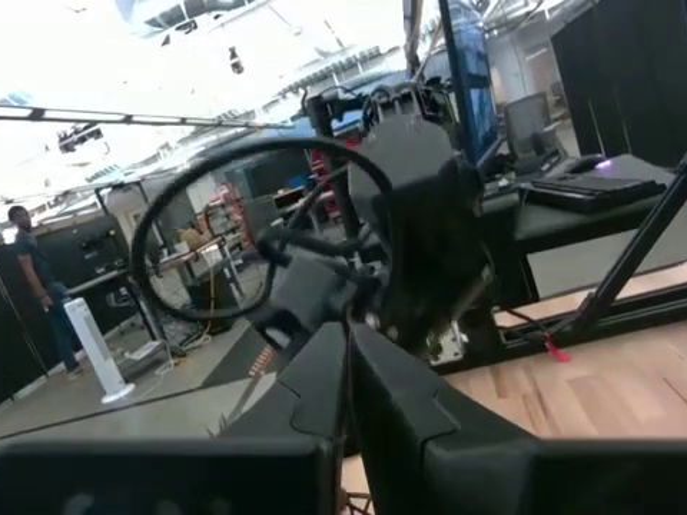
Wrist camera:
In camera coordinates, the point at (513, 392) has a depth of 24.5in.
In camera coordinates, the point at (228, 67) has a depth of 200.4in.
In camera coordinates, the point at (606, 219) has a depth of 39.0in.
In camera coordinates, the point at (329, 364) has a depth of 3.2in.
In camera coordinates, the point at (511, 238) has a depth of 43.9in.
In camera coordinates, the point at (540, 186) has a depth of 50.4in.
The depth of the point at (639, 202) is 38.3in.
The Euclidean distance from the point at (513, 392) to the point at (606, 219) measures 21.5in.
